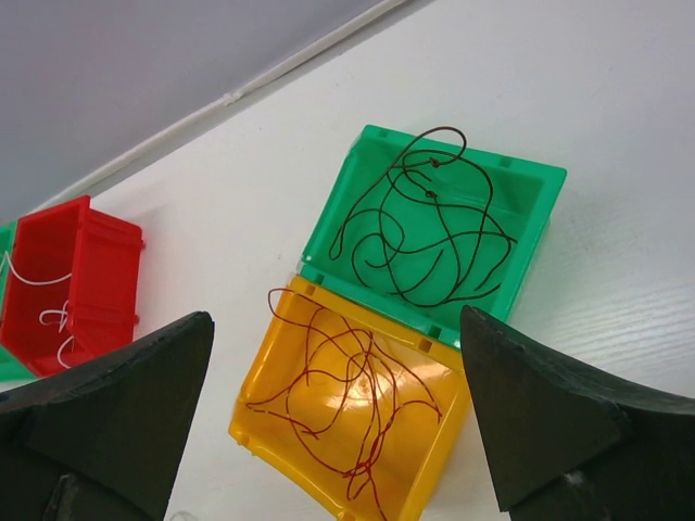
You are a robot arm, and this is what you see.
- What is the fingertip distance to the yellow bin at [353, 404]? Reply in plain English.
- Estimated at 0.211 m.
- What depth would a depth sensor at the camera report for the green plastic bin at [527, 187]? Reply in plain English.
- 0.268 m or so.
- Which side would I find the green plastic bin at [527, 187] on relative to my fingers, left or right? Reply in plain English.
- Right, that's it.
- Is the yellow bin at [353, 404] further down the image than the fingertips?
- Yes.
